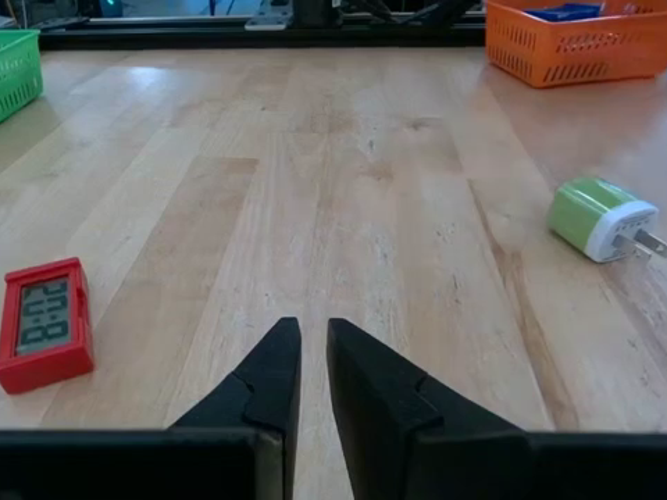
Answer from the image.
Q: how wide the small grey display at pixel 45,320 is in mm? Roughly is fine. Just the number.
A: 22
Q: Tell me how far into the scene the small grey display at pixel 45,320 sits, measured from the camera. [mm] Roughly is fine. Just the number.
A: 191
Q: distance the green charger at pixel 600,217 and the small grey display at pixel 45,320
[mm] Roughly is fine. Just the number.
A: 254
